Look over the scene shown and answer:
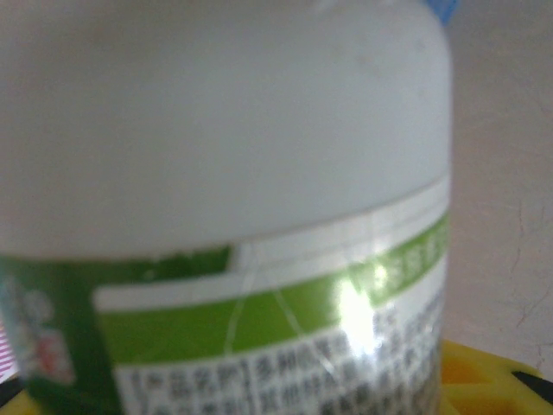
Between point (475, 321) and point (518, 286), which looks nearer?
point (518, 286)

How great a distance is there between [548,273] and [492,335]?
0.221ft

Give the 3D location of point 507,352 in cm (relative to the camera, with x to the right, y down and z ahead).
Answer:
(13.5, 8.2, 19.1)

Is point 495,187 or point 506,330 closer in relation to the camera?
point 495,187

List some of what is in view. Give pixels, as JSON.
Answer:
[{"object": "white bottle", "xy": [225, 130]}]

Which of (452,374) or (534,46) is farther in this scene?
(534,46)

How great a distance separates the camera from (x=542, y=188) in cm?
11.4

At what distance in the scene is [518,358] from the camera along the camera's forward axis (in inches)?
7.51

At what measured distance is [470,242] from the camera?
0.484ft

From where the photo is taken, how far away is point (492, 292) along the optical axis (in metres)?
0.163

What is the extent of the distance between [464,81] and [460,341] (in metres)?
0.170

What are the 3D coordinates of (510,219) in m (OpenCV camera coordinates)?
(0.092, 0.004, 0.129)

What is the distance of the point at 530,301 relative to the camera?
154 millimetres

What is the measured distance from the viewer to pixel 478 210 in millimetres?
133

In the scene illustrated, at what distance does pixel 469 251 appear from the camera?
151 millimetres

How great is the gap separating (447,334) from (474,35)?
180 millimetres

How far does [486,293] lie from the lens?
16.6cm
